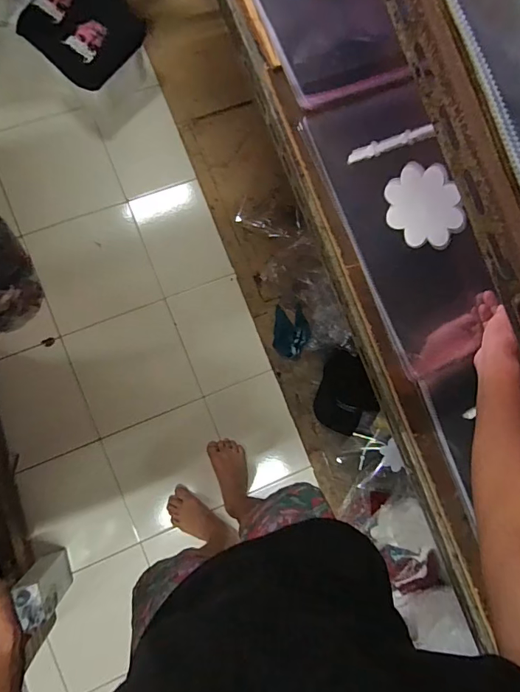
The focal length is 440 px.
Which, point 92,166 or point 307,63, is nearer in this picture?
point 307,63

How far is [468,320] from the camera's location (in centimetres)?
62.3

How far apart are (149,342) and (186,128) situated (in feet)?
2.070

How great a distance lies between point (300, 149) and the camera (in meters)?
0.614

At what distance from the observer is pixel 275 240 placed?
1279 millimetres

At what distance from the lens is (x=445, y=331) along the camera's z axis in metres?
0.631

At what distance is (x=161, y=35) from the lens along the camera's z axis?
4.304 feet

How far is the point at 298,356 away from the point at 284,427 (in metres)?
0.212

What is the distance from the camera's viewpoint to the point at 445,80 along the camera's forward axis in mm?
309

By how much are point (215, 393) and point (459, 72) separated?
1066mm

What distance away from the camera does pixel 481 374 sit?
519 millimetres

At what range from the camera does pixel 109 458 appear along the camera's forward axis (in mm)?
1236

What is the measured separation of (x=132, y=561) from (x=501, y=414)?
1.120m

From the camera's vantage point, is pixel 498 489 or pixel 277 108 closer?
pixel 498 489

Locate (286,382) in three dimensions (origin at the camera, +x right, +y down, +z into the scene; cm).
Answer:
(7.8, 10.6, 127.5)

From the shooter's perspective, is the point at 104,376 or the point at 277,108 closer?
the point at 277,108

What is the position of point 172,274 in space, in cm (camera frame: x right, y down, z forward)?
(-25.6, -21.2, 130.9)

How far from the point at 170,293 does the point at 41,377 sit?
16.58 inches

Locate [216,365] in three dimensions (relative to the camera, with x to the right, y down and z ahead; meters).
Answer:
(-0.125, 0.057, 1.281)

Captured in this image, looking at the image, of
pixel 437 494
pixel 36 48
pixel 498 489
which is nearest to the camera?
pixel 498 489

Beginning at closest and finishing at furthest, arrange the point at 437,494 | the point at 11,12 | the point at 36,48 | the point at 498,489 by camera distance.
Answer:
the point at 498,489 → the point at 437,494 → the point at 36,48 → the point at 11,12

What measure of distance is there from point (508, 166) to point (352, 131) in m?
0.349

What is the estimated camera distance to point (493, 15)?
30.4cm
